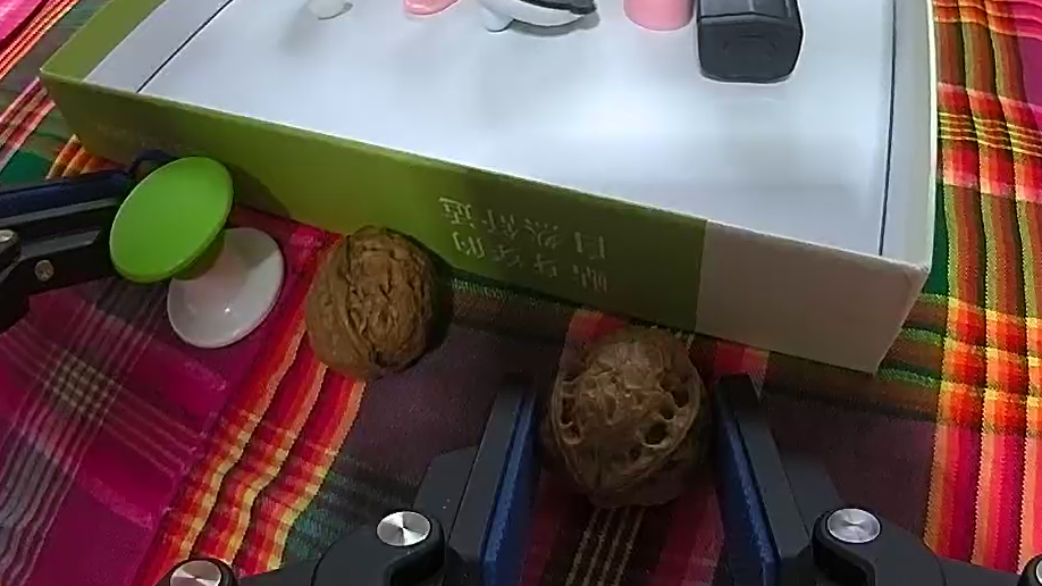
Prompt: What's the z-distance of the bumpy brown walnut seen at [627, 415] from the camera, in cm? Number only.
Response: 10.2

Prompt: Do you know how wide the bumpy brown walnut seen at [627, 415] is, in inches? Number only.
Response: 1.0

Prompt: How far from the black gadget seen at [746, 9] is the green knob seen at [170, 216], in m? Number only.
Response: 0.144

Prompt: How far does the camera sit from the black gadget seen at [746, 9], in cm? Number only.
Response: 16.9

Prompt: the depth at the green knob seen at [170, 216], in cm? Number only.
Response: 12.7

